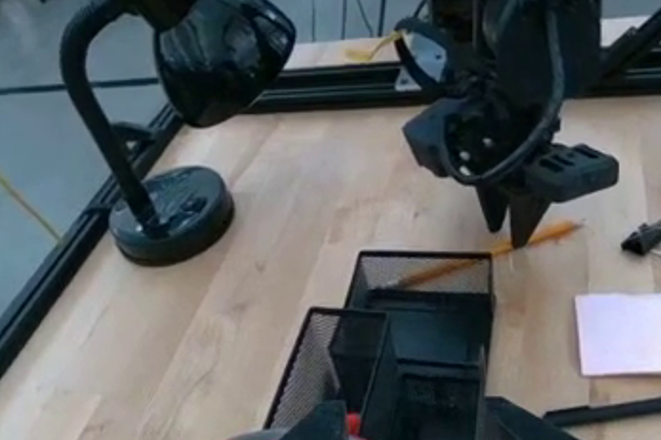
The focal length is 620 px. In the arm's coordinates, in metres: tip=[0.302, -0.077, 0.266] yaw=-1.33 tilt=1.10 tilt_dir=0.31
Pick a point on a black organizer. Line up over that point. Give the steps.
Black organizer: pixel (389, 353)
Where the gripper would land: below the image
Offset right in the image ≈ -0.017 m
Offset up in the image ≈ 0.180 m
Image right, in the arm's axes = (cos(yaw), sin(yaw)) = (cos(-1.33), sin(-1.33)) = (0.238, -0.971)
Image up, in the arm's axes = (-sin(yaw), cos(yaw)) = (0.971, 0.238)
Move = offset right × image right + offset up × image up = -0.017 × (0.238, -0.971) + 0.180 × (0.971, 0.238) = (0.171, 0.059) m
Target = tip + move = (0.302, -0.077) + (0.171, 0.059) = (0.473, -0.018) m
Distance to move = √(0.171² + 0.059²) = 0.181 m
Lined up before the move (within 0.02 m)? 0.181 ≥ 0.02, so no
